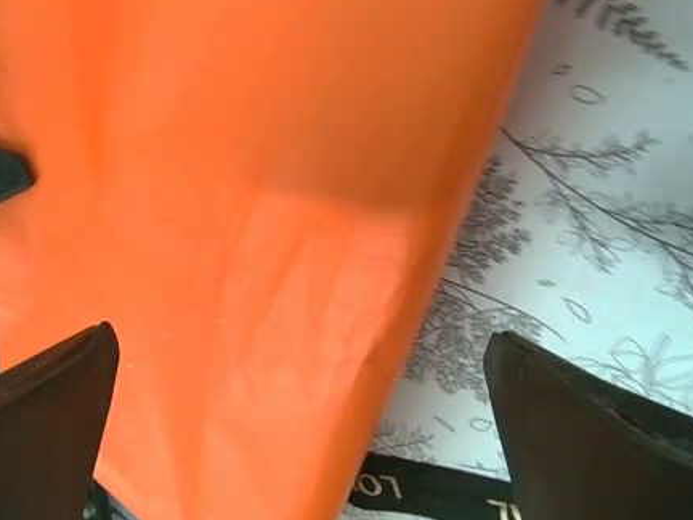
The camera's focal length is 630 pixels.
1. Find the depth of the spot at (347,427).
Approximately 18.3 centimetres
2. how far between the paper at (225,119) and the spot at (347,427)
Approximately 9.5 centimetres
3. Find the depth of the spot at (669,394).
Approximately 17.3 centimetres
